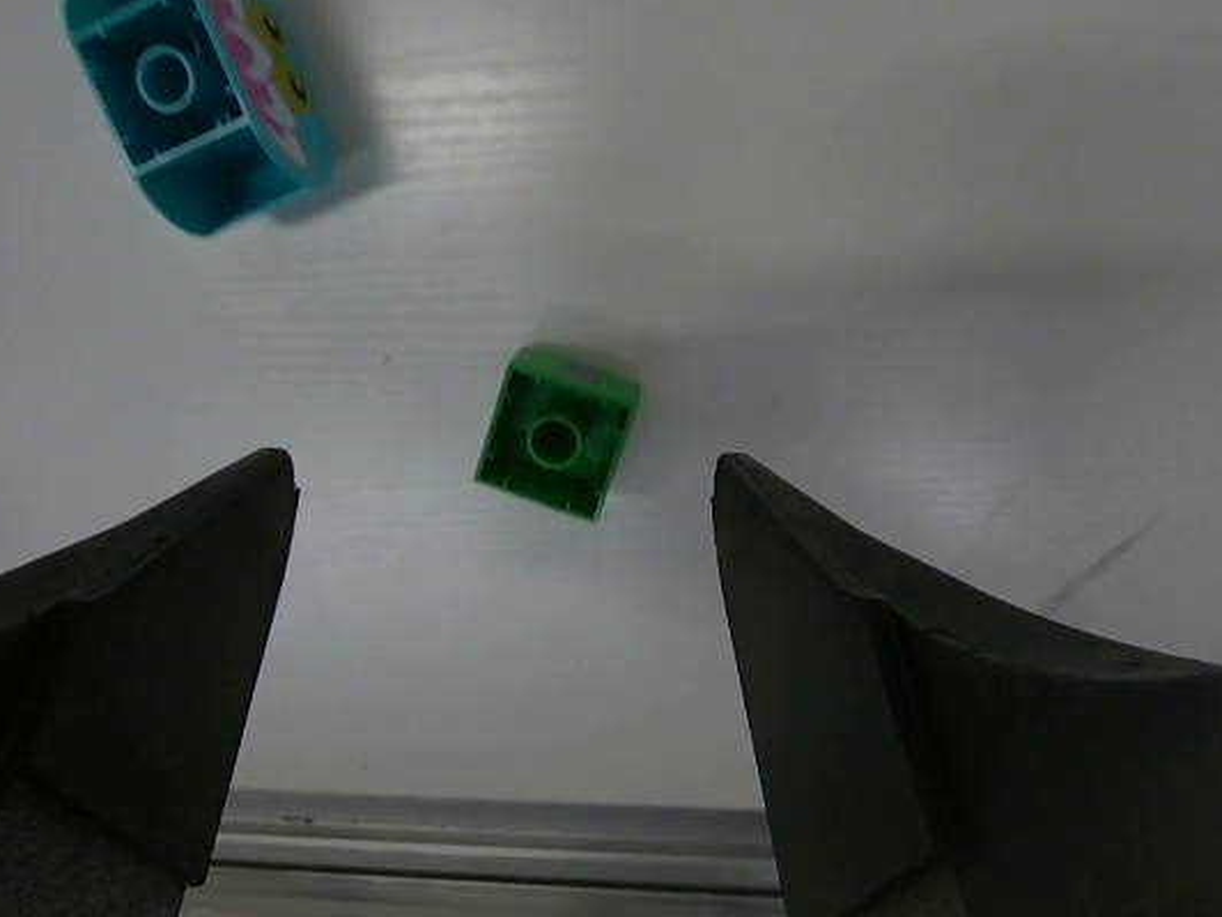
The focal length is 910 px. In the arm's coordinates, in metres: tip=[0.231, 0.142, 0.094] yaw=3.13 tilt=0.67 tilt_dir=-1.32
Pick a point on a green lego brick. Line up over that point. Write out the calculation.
Green lego brick: at (563, 412)
Spot straight below the gripper: (570, 377)
Gap right in the image ≈ -0.001 m
Gap up in the image ≈ -0.009 m
Image right, in the arm's axes = (cos(yaw), sin(yaw)) = (cos(3.13), sin(3.13)) = (-1.000, 0.012)
Image up, in the arm's axes = (-sin(yaw), cos(yaw)) = (-0.012, -1.000)
Move = gap right × image right + gap up × image up = -0.001 × (-1.000, 0.012) + (-0.009) × (-0.012, -1.000) = (0.001, 0.009) m
Goal = tip + move = (0.231, 0.142) + (0.001, 0.009) = (0.232, 0.151) m
Length of the move = √(0.001² + 0.009²) = 0.009 m
Lined up before the move (within 0.02 m)? 0.009 < 0.02, so yes
